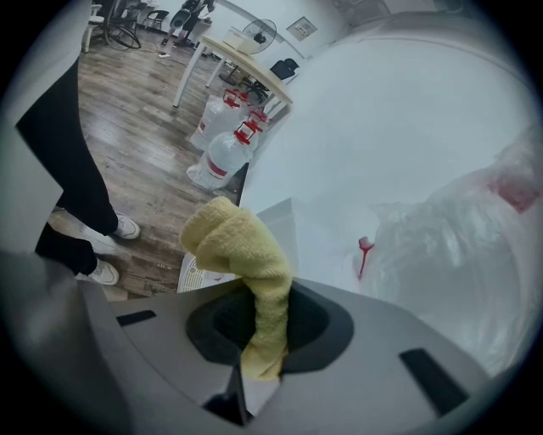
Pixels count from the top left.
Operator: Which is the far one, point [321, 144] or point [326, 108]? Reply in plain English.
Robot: In this photo, of point [321, 144] and point [326, 108], the more distant one is point [326, 108].
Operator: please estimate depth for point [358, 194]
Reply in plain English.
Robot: Point [358, 194] lies at roughly 34.1 centimeters from the camera.
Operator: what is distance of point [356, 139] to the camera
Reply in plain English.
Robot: The camera sees point [356, 139] at a depth of 42.2 centimeters.
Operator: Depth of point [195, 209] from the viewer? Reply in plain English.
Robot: The camera sees point [195, 209] at a depth of 80.9 centimeters.
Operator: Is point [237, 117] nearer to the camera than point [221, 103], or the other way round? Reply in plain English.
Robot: Comparing point [221, 103] with point [237, 117], the nearer to the camera is point [221, 103].
